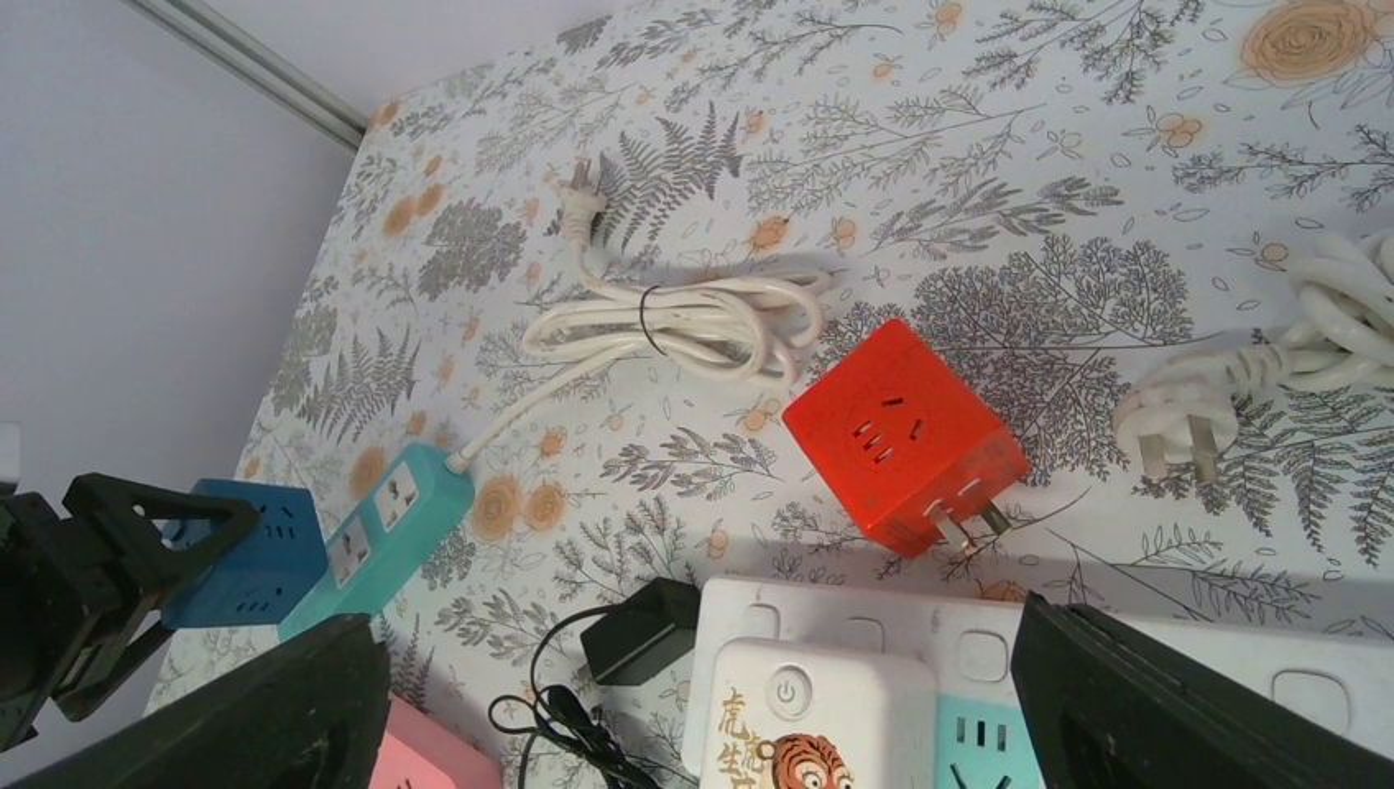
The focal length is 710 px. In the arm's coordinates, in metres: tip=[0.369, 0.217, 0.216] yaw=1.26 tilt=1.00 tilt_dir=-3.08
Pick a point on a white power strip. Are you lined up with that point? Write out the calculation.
White power strip: at (1324, 674)
Going straight down, the gripper lands at: (985, 704)
Error right in the image ≈ 0.089 m
Error up in the image ≈ 0.005 m
Image right, in the arm's axes = (cos(yaw), sin(yaw)) = (cos(1.26), sin(1.26)) = (0.306, 0.952)
Image up, in the arm's axes = (-sin(yaw), cos(yaw)) = (-0.952, 0.306)
Move = error right × image right + error up × image up = 0.089 × (0.306, 0.952) + 0.005 × (-0.952, 0.306) = (0.022, 0.086) m
New position = tip + move = (0.369, 0.217) + (0.022, 0.086) = (0.391, 0.303) m
Length of the move = √(0.022² + 0.086²) = 0.089 m
Lined up (within 0.02 m)? 0.089 ≥ 0.02, so no
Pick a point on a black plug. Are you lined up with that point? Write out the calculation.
Black plug: at (641, 636)
Going straight down, the gripper lands at: (985, 704)
Error right in the image ≈ -0.136 m
Error up in the image ≈ 0.030 m
Image right, in the arm's axes = (cos(yaw), sin(yaw)) = (cos(1.26), sin(1.26)) = (0.306, 0.952)
Image up, in the arm's axes = (-sin(yaw), cos(yaw)) = (-0.952, 0.306)
Move = error right × image right + error up × image up = -0.136 × (0.306, 0.952) + 0.030 × (-0.952, 0.306) = (-0.070, -0.120) m
New position = tip + move = (0.369, 0.217) + (-0.070, -0.120) = (0.299, 0.097) m
Length of the move = √((-0.070)² + (-0.120)²) = 0.139 m
Lined up (within 0.02 m)? 0.139 ≥ 0.02, so no
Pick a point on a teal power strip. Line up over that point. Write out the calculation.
Teal power strip: at (413, 508)
Going straight down, the gripper lands at: (985, 704)
Error right in the image ≈ -0.310 m
Error up in the image ≈ 0.114 m
Image right, in the arm's axes = (cos(yaw), sin(yaw)) = (cos(1.26), sin(1.26)) = (0.306, 0.952)
Image up, in the arm's axes = (-sin(yaw), cos(yaw)) = (-0.952, 0.306)
Move = error right × image right + error up × image up = -0.310 × (0.306, 0.952) + 0.114 × (-0.952, 0.306) = (-0.203, -0.260) m
New position = tip + move = (0.369, 0.217) + (-0.203, -0.260) = (0.166, -0.043) m
Length of the move = √((-0.203)² + (-0.260)²) = 0.330 m
Lined up already (within 0.02 m)? 0.330 ≥ 0.02, so no
